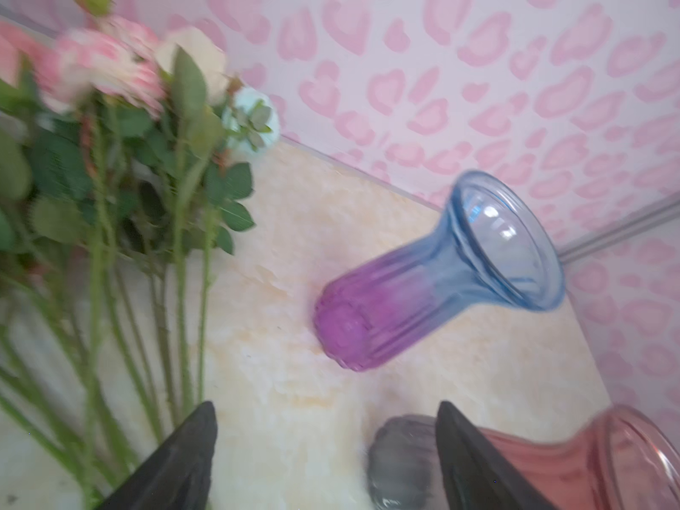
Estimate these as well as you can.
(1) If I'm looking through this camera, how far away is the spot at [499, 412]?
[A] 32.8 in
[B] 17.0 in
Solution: B
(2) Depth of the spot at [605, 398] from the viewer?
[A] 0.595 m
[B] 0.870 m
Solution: A
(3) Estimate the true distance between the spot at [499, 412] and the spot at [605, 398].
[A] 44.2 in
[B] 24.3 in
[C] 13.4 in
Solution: C
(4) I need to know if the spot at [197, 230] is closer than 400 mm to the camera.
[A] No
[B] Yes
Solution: B
